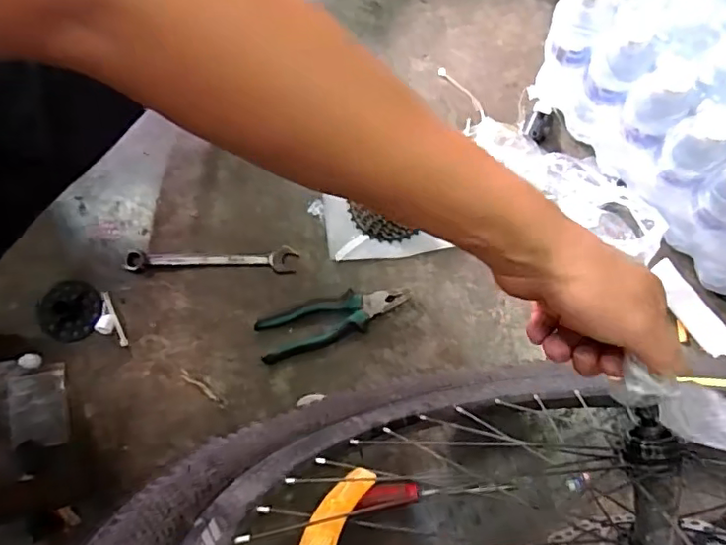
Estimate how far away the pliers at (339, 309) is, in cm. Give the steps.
Opposite edges: (264, 354), (395, 310)
Actual size parallel to the image plane ≈ 16.9 cm
Size in pixels = √((395 − 264)² + (354 − 310)²) = 138 px
Focal length ≈ 570 px
Depth = focal length × actual size / size in pixels = 570 × 16.9 / 138 = 69.8 cm
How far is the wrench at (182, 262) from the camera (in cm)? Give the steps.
Opposite edges: (124, 261), (299, 260)
Actual size parallel to the image plane ≈ 22.2 cm
Size in pixels = √((299 − 124)² + (261 − 260)²) = 175 px
Depth = focal length × actual size / size in pixels = 570 × 22.2 / 175 = 72.3 cm
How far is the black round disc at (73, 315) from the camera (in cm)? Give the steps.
Opposite edges: (35, 311), (103, 311)
Actual size parallel to the image plane ≈ 8.5 cm
Size in pixels = 103 − 35 = 68 px
Depth = focal length × actual size / size in pixels = 570 × 8.5 / 68 = 71.2 cm
